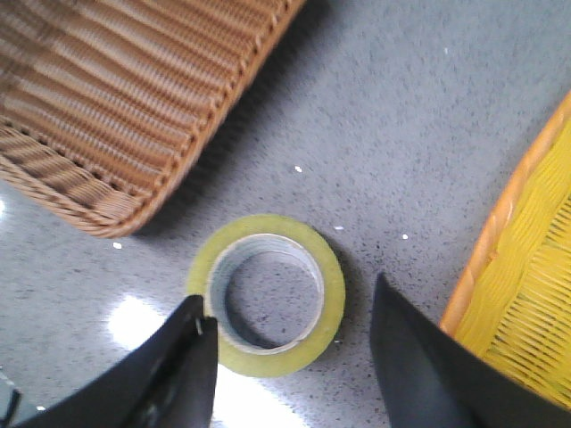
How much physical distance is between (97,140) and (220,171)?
0.363ft

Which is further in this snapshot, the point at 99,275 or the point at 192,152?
the point at 99,275

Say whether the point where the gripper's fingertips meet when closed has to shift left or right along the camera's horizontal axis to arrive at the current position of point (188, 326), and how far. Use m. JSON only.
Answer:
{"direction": "left", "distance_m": 0.023}

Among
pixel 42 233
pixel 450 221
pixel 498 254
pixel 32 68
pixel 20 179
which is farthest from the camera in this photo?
pixel 32 68

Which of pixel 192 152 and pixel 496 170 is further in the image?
pixel 496 170

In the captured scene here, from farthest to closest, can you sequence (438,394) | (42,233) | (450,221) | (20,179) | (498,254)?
(42,233)
(450,221)
(20,179)
(498,254)
(438,394)

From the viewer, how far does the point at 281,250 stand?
0.349m

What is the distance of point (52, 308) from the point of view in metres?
0.359

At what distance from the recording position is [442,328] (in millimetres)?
262

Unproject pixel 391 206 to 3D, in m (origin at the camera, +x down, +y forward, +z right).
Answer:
(0.002, 0.363, 0.090)

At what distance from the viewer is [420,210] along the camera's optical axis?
1.180 ft

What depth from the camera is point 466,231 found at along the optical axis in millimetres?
351

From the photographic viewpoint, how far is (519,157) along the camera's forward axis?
367mm

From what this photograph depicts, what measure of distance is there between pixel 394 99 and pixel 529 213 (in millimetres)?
148

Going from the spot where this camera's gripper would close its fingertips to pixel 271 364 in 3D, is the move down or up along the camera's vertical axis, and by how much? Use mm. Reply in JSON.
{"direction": "down", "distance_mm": 73}

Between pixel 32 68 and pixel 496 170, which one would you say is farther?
pixel 32 68

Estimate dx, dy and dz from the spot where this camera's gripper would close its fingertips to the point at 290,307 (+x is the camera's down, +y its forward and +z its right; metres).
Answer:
(0.049, 0.228, 0.003)

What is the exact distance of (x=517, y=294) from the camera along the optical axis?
0.322 meters

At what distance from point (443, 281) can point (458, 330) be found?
7.7cm

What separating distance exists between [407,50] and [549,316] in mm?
252

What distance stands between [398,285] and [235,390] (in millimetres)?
146

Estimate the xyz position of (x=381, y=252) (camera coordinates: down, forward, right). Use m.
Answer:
(0.039, 0.352, 0.079)

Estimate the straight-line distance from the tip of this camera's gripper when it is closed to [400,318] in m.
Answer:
0.033

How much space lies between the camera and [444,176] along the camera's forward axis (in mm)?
367

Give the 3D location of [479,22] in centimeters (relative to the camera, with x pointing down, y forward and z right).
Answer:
(-16.7, 41.0, 18.2)

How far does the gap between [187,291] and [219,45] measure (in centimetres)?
23.2

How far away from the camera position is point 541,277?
1.071 ft
